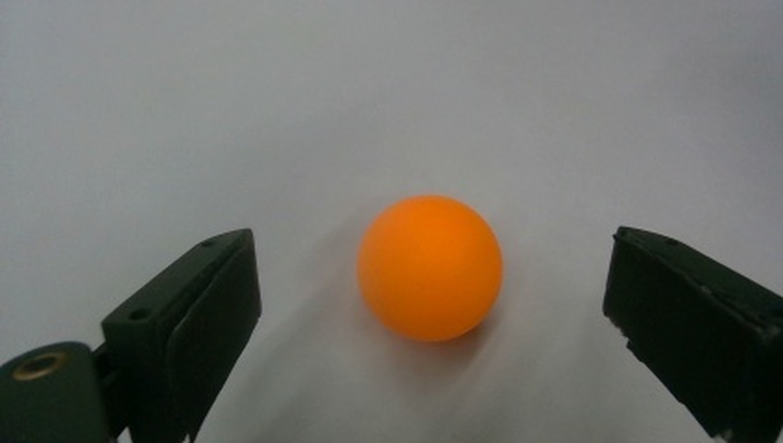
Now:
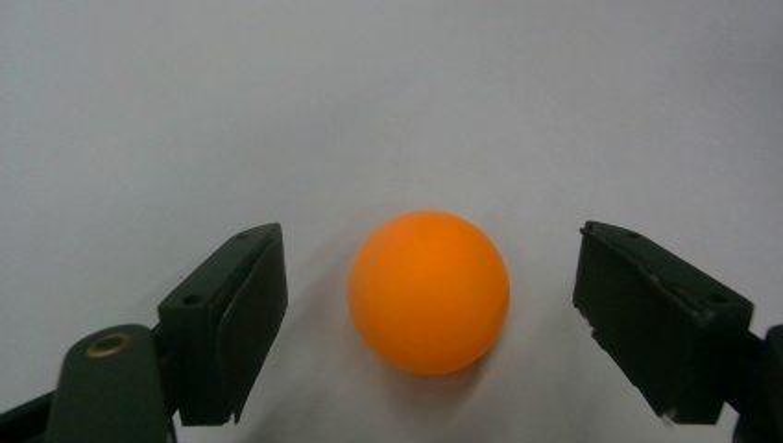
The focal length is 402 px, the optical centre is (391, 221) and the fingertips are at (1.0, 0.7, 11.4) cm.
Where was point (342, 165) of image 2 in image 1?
[345, 164]
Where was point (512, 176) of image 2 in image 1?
[510, 173]
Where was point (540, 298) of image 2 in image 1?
[537, 283]
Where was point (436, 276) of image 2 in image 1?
[437, 254]
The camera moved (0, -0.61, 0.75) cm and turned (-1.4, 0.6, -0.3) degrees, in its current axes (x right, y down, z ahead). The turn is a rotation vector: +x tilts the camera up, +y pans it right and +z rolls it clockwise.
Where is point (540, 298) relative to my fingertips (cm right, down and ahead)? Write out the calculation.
In image 1: (537, 283)
Lens distortion: small
Without the rotation = (537, 283) rotated by (1.4, -0.6, 0.3) degrees = (531, 274)
Shift in y = 274 - 298 = -24 px
Pixels from centre = 274 - 221 = 53 px
Depth = (focal length * move down - pixels from centre * move ahead) / shift = (402 * (-0.61) - 53 * 0.75) / (-24) = (-245.22 - 39.75) / (-24) = -284.97 / (-24) = 11.9 cm
Right of the camera = (x - centre x) * depth / focal length = (540 - 391) * 11.9 / 402 = 4.4 cm
Down from the camera = (y - centre y) * depth / focal length = (298 - 221) * 11.9 / 402 = 2.3 cm
From the fingertips = (right, down, depth) - fingertips = (4.4, 2.3, 11.9) - (1.0, 0.7, 11.4) = (3.4, 1.6, 0.5) cm
Between the fingers? maybe
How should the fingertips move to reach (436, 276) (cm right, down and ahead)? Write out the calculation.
In image 1: (437, 254)
Lens distortion: small
Without the rotation = (437, 254) rotated by (1.4, -0.6, 0.3) degrees = (433, 244)
Shift in y = 244 - 276 = -32 px
Pixels from centre = 244 - 221 = 23 px
Depth = (focal length * move down - pixels from centre * move ahead) / shift = (402 * (-0.61) - 23 * 0.75) / (-32) = (-245.22 - 17.25) / (-32) = -262.47 / (-32) = 8.2 cm
Right of the camera = (x - centre x) * depth / focal length = (436 - 391) * 8.2 / 402 = 0.9 cm
Down from the camera = (y - centre y) * depth / focal length = (276 - 221) * 8.2 / 402 = 1.1 cm
From the fingertips = (right, down, depth) - fingertips = (0.9, 1.1, 8.2) - (1.0, 0.7, 11.4) = (-0.1, 0.4, -3.2) cm
Between the fingers? maybe
